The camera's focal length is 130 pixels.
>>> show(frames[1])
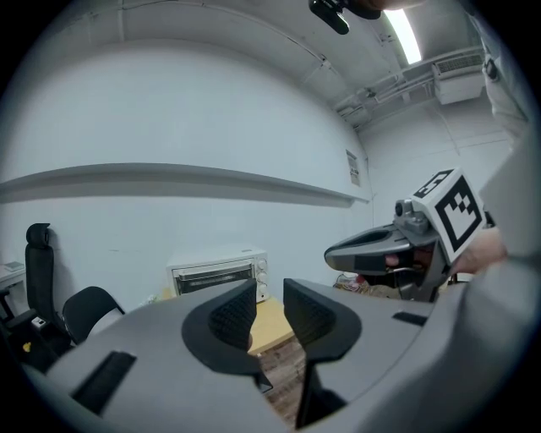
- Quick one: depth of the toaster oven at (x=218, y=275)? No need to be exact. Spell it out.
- Forty-six centimetres.
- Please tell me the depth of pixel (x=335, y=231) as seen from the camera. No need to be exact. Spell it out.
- One hundred sixty centimetres.
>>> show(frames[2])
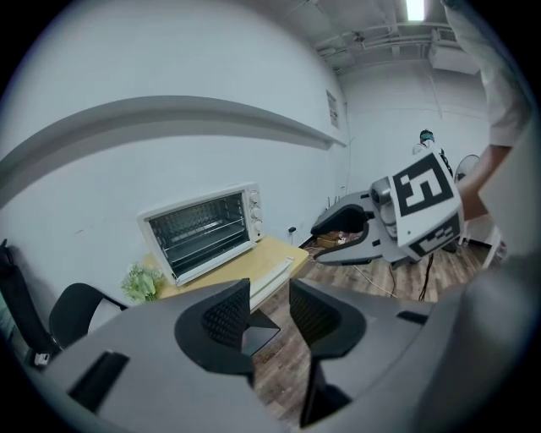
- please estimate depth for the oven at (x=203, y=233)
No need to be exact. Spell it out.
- Fifty-seven centimetres.
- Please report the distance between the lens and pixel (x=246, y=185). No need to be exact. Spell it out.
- Forty-seven centimetres.
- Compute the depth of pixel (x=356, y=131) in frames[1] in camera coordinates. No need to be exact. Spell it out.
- Two hundred nineteen centimetres.
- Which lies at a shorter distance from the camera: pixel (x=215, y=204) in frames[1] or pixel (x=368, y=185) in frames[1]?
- Pixel (x=215, y=204) in frames[1].
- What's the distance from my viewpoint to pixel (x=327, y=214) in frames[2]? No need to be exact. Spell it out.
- Twenty-one centimetres.
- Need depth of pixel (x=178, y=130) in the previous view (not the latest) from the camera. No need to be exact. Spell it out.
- Sixty centimetres.
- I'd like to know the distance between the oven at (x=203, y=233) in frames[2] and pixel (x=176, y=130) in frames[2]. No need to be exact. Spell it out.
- Sixty centimetres.
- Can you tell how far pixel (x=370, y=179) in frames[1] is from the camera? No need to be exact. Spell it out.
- Two hundred eight centimetres.
